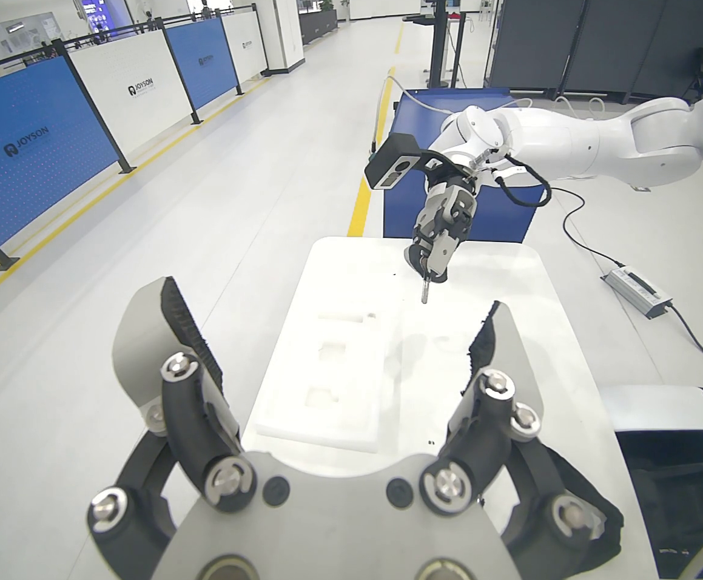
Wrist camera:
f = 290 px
Prompt: What's the depth to the spot at pixel (507, 573)?
a) 1.9 inches
b) 1.1 inches
c) 0.6 inches
d) 3.3 inches
Response: a

Prompt: How much depth separates the spot at pixel (443, 158) from the spot at pixel (578, 261)?
a) 47.8 inches
b) 33.2 inches
Response: a

Prompt: Judging from the image, how far is the spot at pixel (313, 250) from the spot at pixel (513, 54)?
a) 77.2 inches
b) 162.8 inches
c) 36.6 inches
Response: b

Prompt: Please compute the straight-line distance between the spot at pixel (443, 158) and the spot at pixel (537, 579).
a) 7.9 inches
b) 30.3 inches
c) 4.1 inches
d) 15.5 inches
Response: d

Prompt: So how far away from us is the spot at pixel (313, 250) in this picture?
a) 32.1 inches
b) 18.2 inches
Response: a

Prompt: depth from camera for the spot at pixel (537, 579)
a) 2.1 inches
b) 3.6 inches
Response: a

